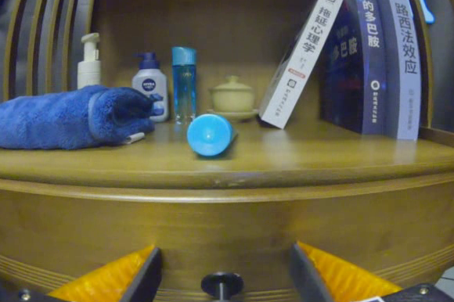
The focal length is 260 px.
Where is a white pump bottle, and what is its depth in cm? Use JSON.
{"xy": [89, 62], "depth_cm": 35.6}
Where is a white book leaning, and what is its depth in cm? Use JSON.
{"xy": [300, 60], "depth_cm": 30.5}
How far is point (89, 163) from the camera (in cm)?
16.6
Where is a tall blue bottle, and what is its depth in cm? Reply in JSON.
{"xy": [184, 83], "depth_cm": 39.1}
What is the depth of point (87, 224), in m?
0.138
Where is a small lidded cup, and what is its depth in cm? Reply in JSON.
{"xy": [232, 95], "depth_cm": 37.8}
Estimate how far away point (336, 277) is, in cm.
9.9
